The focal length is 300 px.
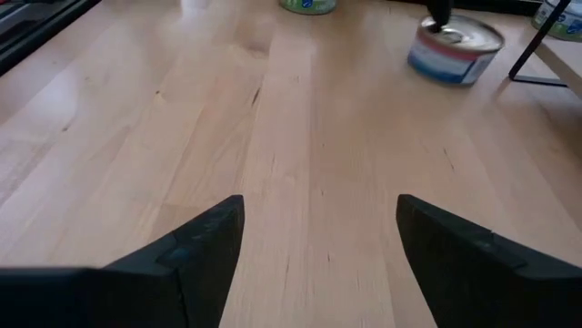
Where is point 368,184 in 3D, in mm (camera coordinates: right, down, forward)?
(58, 15, 218)

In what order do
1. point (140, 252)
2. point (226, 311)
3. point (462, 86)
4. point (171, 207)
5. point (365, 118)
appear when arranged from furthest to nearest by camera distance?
1. point (462, 86)
2. point (365, 118)
3. point (171, 207)
4. point (226, 311)
5. point (140, 252)

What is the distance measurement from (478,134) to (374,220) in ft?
0.492

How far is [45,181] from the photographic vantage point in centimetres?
19.6

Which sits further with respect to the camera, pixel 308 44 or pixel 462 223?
pixel 308 44

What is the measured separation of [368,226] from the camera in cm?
19.5

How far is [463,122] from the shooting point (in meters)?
0.278

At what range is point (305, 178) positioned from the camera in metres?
0.217

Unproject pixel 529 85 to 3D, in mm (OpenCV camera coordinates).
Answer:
(273, -90, 334)

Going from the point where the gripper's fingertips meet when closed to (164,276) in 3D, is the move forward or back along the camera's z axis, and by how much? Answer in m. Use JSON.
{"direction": "back", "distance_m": 0.053}

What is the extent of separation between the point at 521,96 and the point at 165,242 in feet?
1.266

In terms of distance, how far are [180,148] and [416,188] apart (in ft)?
0.593

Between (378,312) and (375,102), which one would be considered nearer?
(378,312)

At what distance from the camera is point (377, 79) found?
1.037 feet

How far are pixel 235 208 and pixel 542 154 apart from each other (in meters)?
0.289

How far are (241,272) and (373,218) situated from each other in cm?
9.3

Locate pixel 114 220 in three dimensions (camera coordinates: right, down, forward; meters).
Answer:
(-0.109, 0.034, 0.182)

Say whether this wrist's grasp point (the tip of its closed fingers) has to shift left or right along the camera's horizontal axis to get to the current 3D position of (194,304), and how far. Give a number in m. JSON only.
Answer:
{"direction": "left", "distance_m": 0.033}

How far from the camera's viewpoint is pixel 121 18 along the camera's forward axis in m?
0.363

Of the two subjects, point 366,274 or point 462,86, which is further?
point 462,86

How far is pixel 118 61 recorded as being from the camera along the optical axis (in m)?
0.299

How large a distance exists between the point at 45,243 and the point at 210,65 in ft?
0.696

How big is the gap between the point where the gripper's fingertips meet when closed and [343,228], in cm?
8.9

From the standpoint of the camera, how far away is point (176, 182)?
0.672ft

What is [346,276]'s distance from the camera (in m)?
0.171

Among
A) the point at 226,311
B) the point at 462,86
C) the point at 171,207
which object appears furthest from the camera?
the point at 462,86

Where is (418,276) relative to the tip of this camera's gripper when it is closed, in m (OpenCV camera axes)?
(0.031, 0.018, -0.014)
